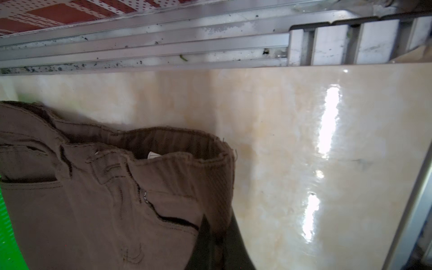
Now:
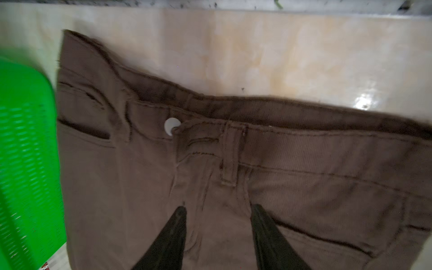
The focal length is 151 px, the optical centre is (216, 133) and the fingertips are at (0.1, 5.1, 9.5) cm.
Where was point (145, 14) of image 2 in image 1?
[85, 77]
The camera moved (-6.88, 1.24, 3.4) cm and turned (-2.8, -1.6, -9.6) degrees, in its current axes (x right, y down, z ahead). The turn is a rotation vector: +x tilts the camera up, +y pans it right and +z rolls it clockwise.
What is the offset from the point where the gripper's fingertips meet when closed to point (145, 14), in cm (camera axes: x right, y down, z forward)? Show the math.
Match in image 1: (85, 77)
Lens distortion: small
Without the rotation = (85, 77) rotated by (2.8, 1.6, 9.6) degrees = (101, 49)
Parallax in x = 101 - 145 = -44 px
Pixels from centre = 101 - 216 = -115 px
Depth = (focal length * move right - pixels from centre * move ahead) / parallax = (151 * (-6.88) - (-115) * 3.4) / (-44) = (-1038.88 - (-391)) / (-44) = -647.88 / (-44) = 14.7 cm
Right of the camera ~ -7.0 cm
Down from the camera ~ -10.8 cm
From the fingertips = (right, down, depth) - fingertips = (-7.0, -10.8, 14.7) - (0.1, 5.1, 9.5) = (-7.1, -15.9, 5.2) cm
Between the fingers? no
